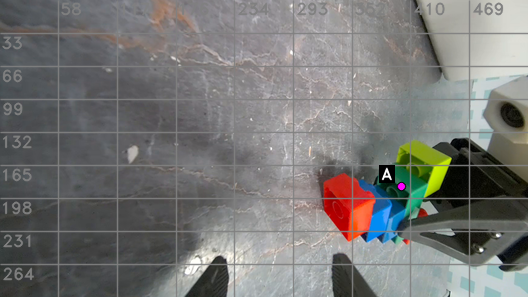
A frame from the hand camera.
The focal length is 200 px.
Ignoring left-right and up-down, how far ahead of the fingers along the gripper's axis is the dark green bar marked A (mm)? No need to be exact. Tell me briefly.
75 millimeters forward.
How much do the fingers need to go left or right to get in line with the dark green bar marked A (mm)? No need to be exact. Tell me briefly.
101 millimeters to the right or so.
